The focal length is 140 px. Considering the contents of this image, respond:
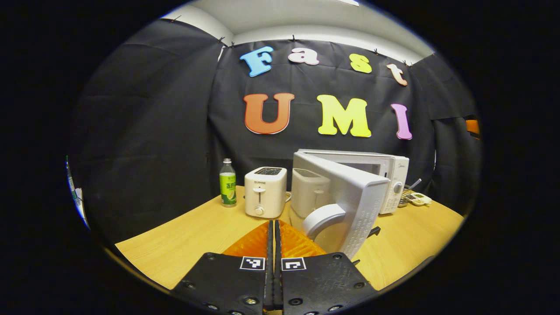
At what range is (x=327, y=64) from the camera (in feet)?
2.445

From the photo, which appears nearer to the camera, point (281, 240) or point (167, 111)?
point (281, 240)

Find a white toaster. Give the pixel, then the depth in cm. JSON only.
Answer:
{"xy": [265, 192], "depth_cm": 41.1}

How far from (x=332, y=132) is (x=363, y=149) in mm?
225

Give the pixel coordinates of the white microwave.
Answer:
(384, 175)

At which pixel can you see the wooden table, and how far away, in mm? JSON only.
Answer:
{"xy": [184, 240], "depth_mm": 239}

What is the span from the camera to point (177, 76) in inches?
20.17

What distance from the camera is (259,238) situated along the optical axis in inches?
4.13

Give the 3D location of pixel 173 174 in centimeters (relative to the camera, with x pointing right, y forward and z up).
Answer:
(-57.6, 61.1, -9.4)

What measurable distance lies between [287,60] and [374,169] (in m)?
0.976

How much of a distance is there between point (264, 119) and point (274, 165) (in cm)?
31.4

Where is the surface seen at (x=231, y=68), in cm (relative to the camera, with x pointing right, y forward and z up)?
(-34.5, 78.2, 75.9)

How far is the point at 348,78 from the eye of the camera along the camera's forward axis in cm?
72.1

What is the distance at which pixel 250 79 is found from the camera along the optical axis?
793mm

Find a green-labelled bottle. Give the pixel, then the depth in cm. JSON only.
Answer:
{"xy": [227, 183], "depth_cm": 48.0}

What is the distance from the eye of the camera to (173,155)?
603mm

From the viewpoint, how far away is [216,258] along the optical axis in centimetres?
6.0

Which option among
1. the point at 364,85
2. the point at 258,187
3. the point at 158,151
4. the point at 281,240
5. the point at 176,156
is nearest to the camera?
the point at 281,240

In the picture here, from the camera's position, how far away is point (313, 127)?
0.767m

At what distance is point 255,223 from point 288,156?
48.4 centimetres

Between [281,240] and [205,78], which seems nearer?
[281,240]
